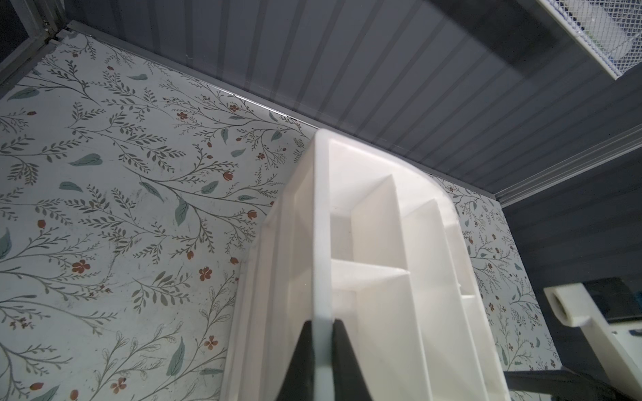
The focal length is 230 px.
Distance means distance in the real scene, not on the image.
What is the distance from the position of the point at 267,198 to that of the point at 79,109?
0.956 feet

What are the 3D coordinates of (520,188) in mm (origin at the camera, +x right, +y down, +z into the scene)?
(663, -37, 760)

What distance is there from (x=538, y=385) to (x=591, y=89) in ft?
2.024

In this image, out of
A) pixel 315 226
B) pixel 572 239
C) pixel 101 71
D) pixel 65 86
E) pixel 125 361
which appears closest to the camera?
pixel 315 226

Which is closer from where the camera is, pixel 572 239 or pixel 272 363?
pixel 272 363

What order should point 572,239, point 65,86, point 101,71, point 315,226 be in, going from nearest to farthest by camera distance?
point 315,226 < point 65,86 < point 101,71 < point 572,239

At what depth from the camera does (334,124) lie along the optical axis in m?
0.583

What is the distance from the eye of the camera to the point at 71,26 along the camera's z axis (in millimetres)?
390

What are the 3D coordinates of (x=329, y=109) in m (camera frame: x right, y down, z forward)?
(0.021, -0.204, 0.548)

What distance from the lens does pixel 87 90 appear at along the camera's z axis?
1.141ft

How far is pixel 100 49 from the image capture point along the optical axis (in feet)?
1.261

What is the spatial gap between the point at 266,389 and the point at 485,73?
60.2cm

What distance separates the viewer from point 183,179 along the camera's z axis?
354 mm

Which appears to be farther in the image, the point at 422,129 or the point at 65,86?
the point at 422,129

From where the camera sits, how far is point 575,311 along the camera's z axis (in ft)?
0.614

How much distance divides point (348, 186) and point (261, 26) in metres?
0.374

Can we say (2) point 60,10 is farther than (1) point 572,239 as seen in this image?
No

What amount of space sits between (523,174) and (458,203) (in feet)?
0.877

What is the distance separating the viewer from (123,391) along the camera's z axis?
0.774 ft

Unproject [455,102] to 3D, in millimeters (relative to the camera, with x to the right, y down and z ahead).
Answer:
(306, -209, 522)

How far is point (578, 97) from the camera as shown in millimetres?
501

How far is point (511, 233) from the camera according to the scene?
2.505 ft

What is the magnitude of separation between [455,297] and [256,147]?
1.251 ft
